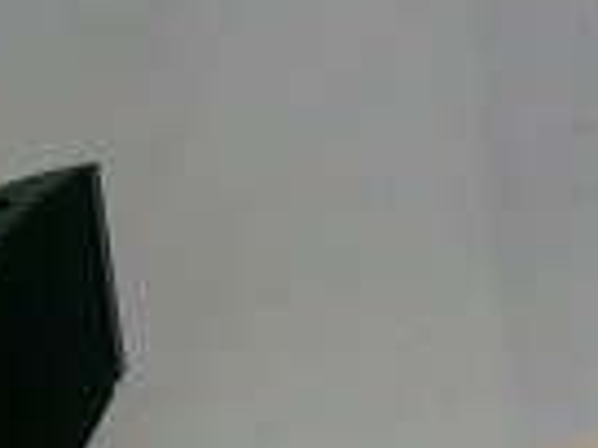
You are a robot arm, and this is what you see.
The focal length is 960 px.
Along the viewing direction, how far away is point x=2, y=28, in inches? Point x=2, y=28 sits about 12.7 in away.
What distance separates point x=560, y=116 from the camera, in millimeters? I'd estimate 330 mm.
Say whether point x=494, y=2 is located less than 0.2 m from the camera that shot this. nope
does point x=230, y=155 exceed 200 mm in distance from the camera yep
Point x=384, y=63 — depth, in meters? Roughly 0.324 m.
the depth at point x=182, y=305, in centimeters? That's 36.6 cm.
